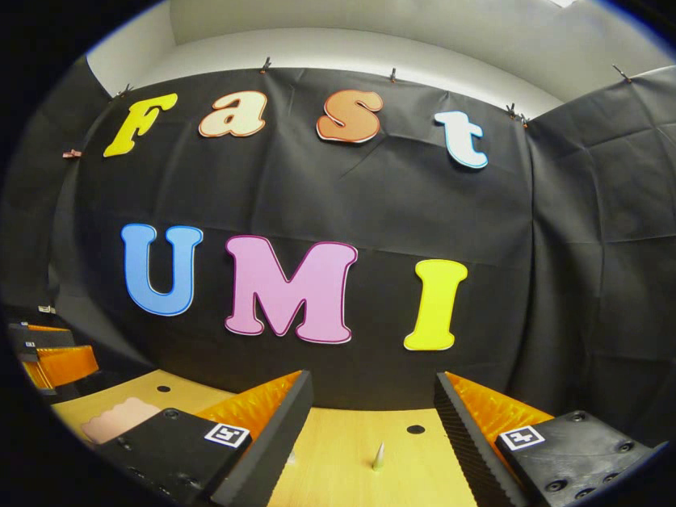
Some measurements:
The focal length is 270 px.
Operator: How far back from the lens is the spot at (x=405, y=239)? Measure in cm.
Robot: 70.2 cm
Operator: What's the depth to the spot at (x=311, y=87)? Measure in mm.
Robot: 769 mm
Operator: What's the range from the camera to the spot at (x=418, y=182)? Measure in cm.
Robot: 72.8 cm
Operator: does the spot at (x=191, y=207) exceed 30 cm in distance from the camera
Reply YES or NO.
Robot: YES
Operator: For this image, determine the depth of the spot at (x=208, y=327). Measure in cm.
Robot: 67.0 cm
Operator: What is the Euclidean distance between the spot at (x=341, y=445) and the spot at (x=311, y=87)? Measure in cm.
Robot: 131.6 cm
